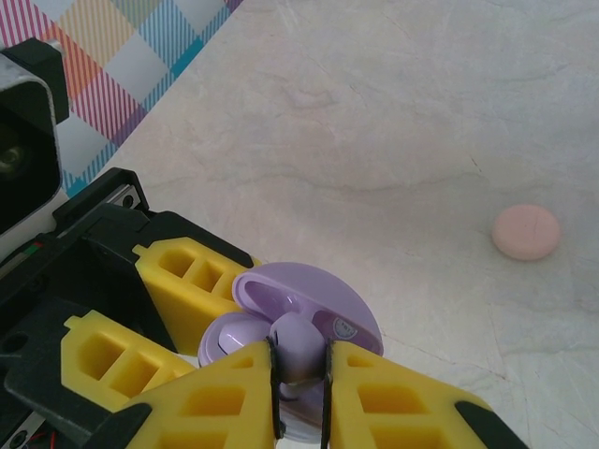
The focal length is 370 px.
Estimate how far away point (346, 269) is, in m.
0.37
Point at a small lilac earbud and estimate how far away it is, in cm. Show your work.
Location: (300, 345)
Opposite edges: (291, 312), (307, 380)
Apparent size = √((307 − 291)² + (380 − 312)²) = 70 px
True size ≈ 1.6 cm
Depth = focal length × true size ÷ apparent size = 370 × 1.6 ÷ 70 = 8.5 cm
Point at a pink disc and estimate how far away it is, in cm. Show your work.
Location: (527, 233)
Opposite edges: (526, 205), (526, 260)
Apparent size = 260 − 205 = 55 px
True size ≈ 4.8 cm
Depth = focal length × true size ÷ apparent size = 370 × 4.8 ÷ 55 = 32.3 cm
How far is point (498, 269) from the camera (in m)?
0.32
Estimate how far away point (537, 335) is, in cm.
28.7
